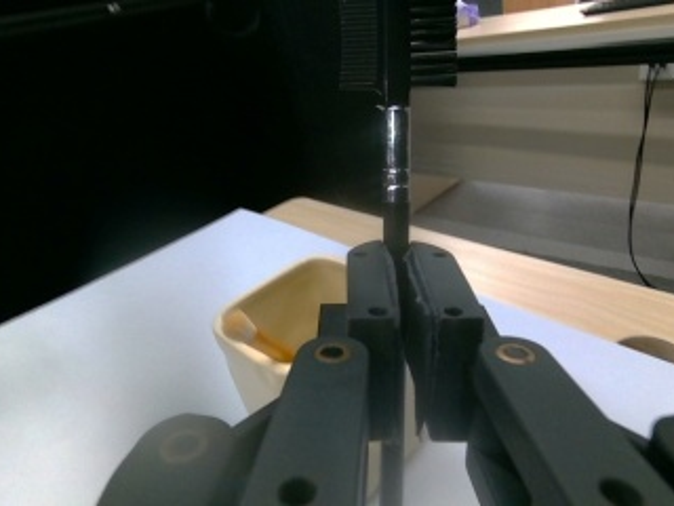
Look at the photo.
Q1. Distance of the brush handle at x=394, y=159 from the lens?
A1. 0.101 m

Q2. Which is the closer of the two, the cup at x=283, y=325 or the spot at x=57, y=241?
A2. The cup at x=283, y=325

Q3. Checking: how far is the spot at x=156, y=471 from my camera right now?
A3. 0.053 m

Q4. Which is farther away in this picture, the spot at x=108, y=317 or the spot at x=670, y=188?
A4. The spot at x=670, y=188

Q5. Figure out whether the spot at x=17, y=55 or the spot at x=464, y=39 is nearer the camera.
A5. The spot at x=17, y=55

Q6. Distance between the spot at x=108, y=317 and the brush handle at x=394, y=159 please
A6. 0.477 m

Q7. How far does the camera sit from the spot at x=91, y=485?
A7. 0.306 m

